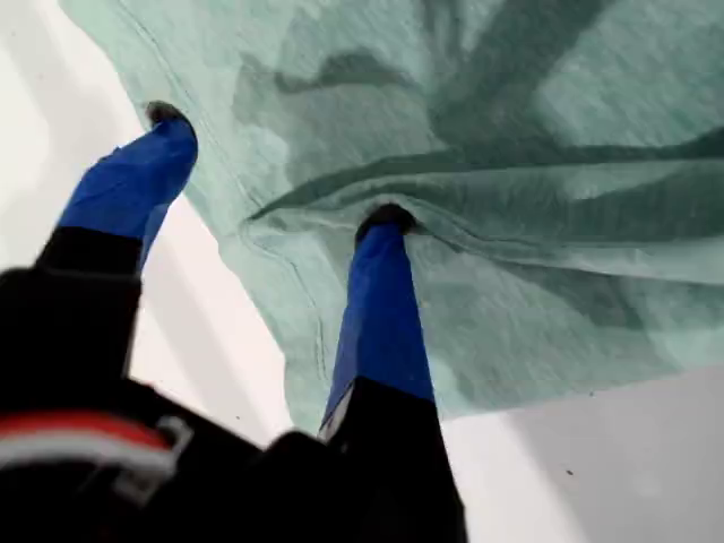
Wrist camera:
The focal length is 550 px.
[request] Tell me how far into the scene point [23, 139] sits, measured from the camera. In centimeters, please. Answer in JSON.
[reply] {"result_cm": 29.8}
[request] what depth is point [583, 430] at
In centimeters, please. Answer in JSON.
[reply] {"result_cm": 15.8}
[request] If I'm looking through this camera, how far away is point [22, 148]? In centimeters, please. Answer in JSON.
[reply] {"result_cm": 30.3}
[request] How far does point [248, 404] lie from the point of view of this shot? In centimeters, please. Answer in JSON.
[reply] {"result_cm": 27.0}
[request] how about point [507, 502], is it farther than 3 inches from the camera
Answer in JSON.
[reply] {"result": true}
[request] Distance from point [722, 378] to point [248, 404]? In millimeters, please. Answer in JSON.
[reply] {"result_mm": 201}
